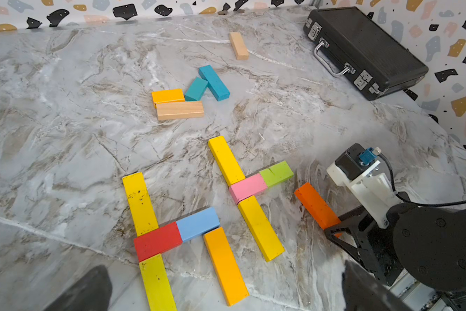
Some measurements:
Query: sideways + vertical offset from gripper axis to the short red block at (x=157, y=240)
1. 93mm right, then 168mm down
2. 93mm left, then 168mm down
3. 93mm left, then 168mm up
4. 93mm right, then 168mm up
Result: 2. 93mm left, then 168mm down
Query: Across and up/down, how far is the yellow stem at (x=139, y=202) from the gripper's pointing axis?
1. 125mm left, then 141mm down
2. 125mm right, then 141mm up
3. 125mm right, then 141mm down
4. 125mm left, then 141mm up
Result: 1. 125mm left, then 141mm down
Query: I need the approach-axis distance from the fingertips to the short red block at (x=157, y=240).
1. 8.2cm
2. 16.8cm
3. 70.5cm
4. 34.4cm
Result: 2. 16.8cm
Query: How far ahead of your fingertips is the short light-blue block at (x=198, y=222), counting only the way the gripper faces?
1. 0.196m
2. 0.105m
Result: 1. 0.196m
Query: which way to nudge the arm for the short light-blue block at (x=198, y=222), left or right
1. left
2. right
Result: 1. left
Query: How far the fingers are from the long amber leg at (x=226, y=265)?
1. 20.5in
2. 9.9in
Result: 2. 9.9in
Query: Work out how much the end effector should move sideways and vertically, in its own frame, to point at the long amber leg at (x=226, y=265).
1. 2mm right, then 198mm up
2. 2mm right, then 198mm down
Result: 2. 2mm right, then 198mm down
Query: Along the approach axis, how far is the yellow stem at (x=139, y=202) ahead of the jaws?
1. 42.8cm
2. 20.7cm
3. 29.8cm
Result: 2. 20.7cm
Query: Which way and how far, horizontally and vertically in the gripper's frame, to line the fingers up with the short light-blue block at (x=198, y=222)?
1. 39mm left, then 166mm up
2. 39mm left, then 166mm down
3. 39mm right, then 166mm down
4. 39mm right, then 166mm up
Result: 2. 39mm left, then 166mm down
